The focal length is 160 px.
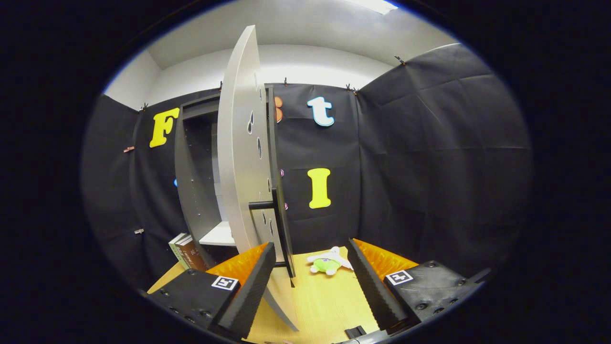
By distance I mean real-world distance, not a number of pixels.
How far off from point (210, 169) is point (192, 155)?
169 mm

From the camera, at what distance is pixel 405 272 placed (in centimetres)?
6.4

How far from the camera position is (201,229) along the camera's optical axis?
1.761 ft

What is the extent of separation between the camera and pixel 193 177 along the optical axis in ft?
1.76

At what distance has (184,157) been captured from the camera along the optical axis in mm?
483

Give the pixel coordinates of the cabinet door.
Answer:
[240, 157]

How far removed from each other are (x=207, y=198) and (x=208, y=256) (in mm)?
327

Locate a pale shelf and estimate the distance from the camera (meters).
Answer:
[220, 235], 0.572 meters

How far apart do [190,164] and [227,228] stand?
1.279ft

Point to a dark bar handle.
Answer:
(261, 205)

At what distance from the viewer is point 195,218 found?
0.51 m

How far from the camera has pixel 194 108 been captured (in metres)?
0.44

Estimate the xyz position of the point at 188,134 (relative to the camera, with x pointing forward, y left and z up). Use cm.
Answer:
(49.5, 52.0, 21.7)

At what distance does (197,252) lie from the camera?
572mm

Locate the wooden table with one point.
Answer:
[324, 306]

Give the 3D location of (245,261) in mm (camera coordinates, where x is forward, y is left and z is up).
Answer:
(101, 52, -77)

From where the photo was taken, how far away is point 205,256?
1.653 feet
